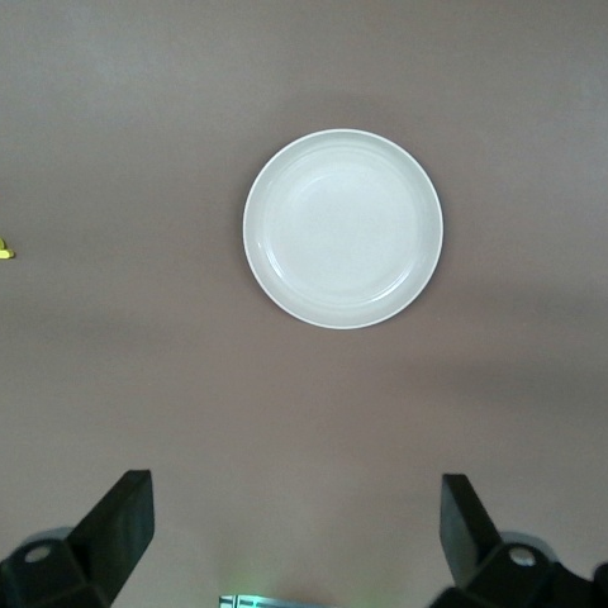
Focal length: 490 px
Tell me which way, left or right, the TCP should go for the beige plate at (341, 231).
Answer: right
How far forward must the end effector still travel before its fingertips come level with the beige plate at (341, 231)? In centimetres, please. A rough figure will do.
Answer: 36 cm
In the gripper's frame of reference, is the beige plate at (341, 231) up or down from the jaws' axis, and how much? In centimetres, please. A rough figure will do.
Answer: up by 10 cm
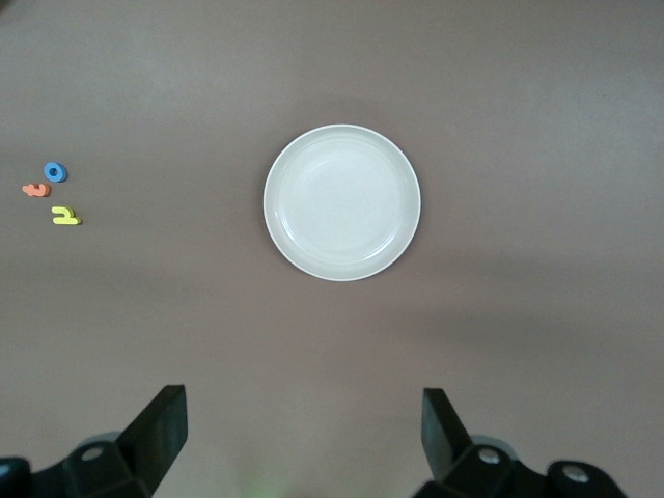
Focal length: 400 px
Tell me which way, left or right, the TCP should go for the beige plate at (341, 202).
Answer: right
How far forward must the end effector still travel before its fingertips come level with the beige plate? In centimetres, please. A rough figure will do.
Answer: 37 cm
In the gripper's frame of reference, is the beige plate up or down from the jaws' axis, and how much? In centimetres, please. A rough figure will do.
Answer: up by 8 cm
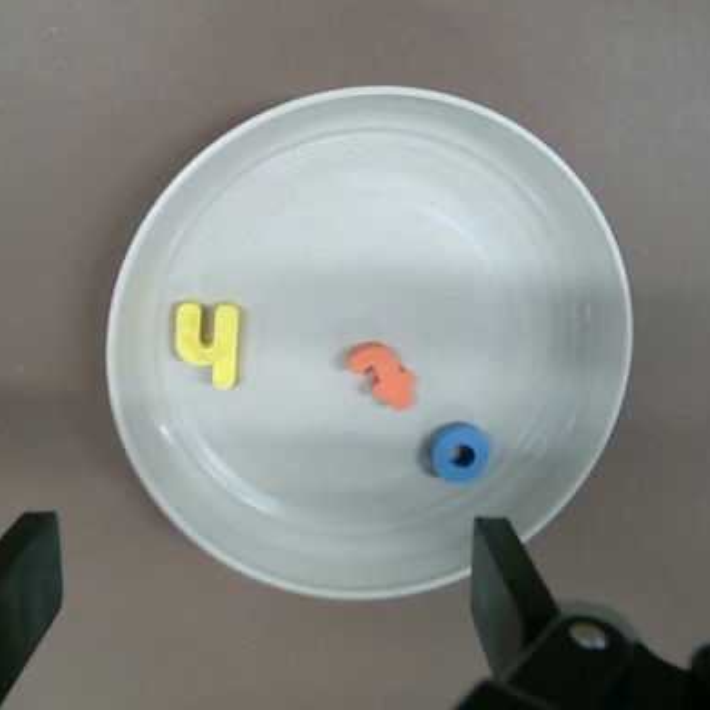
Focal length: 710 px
Tell me which way, left or right, the TCP should go for the beige plate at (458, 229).
Answer: right
How far forward must the end effector still travel before its fingertips come level with the beige plate? In centimetres, please. A rough figure will do.
Answer: 12 cm
In the gripper's frame of reference, is the beige plate up or down from the jaws' axis, and how much? In centimetres, please. A rough figure will do.
Answer: up by 6 cm
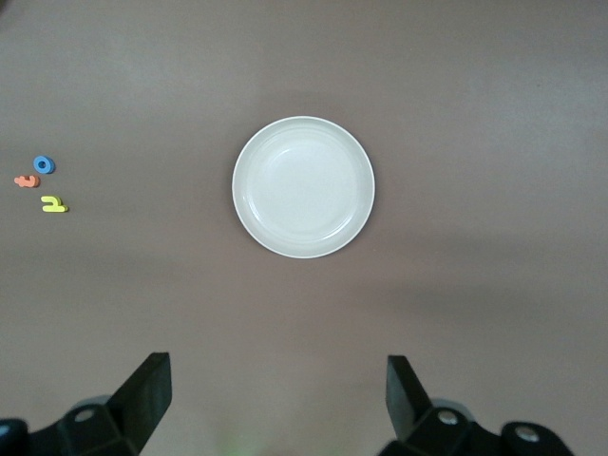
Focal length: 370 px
Tell me which way, left or right, the TCP should go for the beige plate at (304, 186).
Answer: right
How far forward must the end effector still travel before its fingertips come level with the beige plate at (304, 186)? In centimetres, please. A rough figure will do.
Answer: 38 cm
In the gripper's frame of reference, is the beige plate at (304, 186) up or down from the jaws' axis, and how much? In centimetres, please. A rough figure will do.
Answer: up by 8 cm
